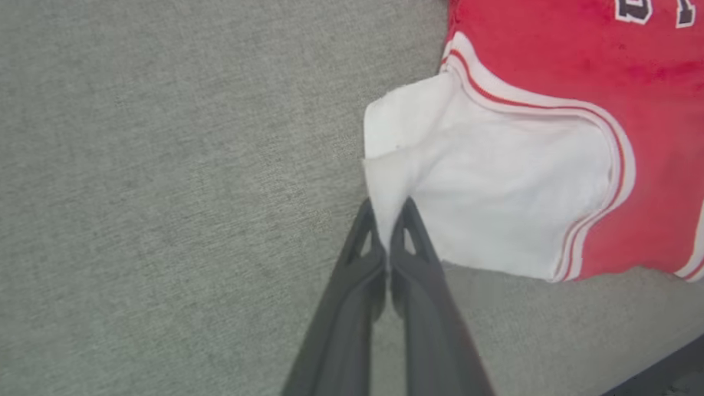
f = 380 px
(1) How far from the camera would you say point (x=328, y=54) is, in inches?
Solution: Somewhere near 7.3 in.
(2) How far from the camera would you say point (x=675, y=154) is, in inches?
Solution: Somewhere near 6.4 in.
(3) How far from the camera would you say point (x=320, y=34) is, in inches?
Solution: Somewhere near 7.3 in.
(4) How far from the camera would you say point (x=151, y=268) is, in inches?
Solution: Somewhere near 6.8 in.
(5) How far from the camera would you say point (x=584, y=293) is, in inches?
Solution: Somewhere near 7.0 in.
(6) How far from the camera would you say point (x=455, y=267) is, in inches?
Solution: Somewhere near 6.8 in.
